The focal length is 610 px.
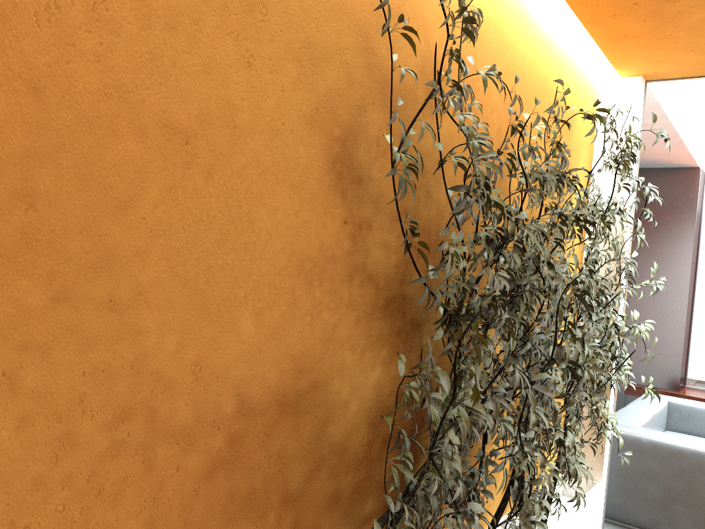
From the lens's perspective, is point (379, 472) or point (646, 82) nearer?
point (379, 472)

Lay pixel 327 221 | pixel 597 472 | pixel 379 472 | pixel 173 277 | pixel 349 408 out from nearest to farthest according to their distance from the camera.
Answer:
1. pixel 173 277
2. pixel 327 221
3. pixel 349 408
4. pixel 379 472
5. pixel 597 472

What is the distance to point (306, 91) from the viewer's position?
5.46 feet

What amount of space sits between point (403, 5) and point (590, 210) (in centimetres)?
140

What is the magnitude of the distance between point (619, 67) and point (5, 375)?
3.79 metres

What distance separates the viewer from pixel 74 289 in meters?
1.17

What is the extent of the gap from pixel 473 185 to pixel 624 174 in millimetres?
1817

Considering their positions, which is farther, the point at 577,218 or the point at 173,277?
the point at 577,218

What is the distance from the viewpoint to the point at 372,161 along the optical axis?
1950mm

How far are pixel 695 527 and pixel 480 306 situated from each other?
9.81ft

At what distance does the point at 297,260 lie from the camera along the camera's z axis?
1.69 m

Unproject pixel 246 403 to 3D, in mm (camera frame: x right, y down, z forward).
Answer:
(-273, 360, 1576)

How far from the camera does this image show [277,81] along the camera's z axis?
157 centimetres

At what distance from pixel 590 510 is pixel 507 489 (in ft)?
4.06

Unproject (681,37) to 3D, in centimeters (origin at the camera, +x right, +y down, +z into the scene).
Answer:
(175, -121, 324)

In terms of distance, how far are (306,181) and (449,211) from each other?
34.9 inches

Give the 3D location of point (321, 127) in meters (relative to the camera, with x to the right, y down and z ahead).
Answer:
(-0.09, -0.39, 1.73)

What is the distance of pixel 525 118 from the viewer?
118 inches

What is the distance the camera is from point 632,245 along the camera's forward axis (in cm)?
681

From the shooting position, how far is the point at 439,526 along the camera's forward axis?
1625mm

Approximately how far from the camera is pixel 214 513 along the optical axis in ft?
4.97

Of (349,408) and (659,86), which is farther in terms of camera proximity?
(659,86)

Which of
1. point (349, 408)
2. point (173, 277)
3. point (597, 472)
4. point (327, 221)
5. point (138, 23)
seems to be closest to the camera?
point (138, 23)
